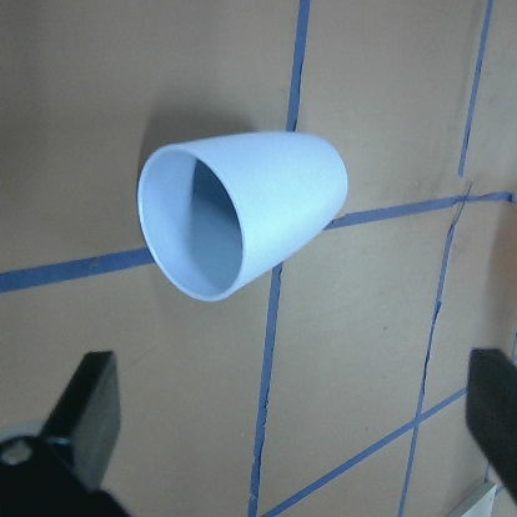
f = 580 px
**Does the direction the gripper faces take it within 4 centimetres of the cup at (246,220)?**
yes

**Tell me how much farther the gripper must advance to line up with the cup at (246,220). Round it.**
11 centimetres

